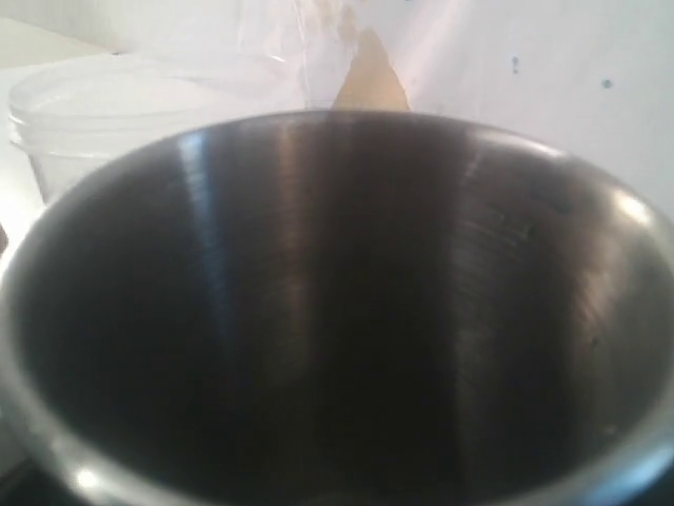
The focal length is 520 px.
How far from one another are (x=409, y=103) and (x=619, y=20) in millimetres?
184

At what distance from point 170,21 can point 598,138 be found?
0.617m

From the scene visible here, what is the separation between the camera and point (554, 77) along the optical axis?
0.372 m

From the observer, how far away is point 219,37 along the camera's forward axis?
0.669 metres

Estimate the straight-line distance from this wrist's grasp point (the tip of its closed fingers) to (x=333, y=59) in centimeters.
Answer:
46.2

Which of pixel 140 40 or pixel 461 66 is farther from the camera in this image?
pixel 140 40

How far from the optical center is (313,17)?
53.5 centimetres

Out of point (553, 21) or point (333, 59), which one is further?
point (333, 59)

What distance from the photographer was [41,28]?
118.3 centimetres

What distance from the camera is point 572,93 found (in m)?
0.366

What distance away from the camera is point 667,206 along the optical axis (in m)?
0.342

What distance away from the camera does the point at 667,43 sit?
0.315 metres

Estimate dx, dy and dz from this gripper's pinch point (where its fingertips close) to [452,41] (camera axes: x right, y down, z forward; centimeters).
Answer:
(9.3, -18.7, 30.4)

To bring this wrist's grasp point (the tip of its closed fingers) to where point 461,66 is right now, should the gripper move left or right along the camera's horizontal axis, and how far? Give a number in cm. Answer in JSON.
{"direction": "right", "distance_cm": 10.1}

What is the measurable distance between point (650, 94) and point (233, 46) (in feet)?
1.581

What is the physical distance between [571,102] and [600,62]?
32 millimetres

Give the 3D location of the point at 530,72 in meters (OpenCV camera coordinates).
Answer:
(0.142, -0.116, 0.384)

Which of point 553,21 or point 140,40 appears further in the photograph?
point 140,40

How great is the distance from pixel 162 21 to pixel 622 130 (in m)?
0.652

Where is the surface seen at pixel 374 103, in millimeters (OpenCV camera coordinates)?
(37, -123, 506)

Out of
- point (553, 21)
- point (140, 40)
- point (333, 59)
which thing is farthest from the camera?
point (140, 40)

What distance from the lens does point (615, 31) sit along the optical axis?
0.334 meters

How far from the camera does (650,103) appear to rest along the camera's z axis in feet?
1.091

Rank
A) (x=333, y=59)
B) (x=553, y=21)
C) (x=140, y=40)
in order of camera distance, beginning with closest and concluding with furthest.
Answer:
1. (x=553, y=21)
2. (x=333, y=59)
3. (x=140, y=40)

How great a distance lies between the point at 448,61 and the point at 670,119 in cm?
17.2

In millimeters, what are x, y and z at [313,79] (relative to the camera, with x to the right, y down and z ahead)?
(-25, -163, 563)
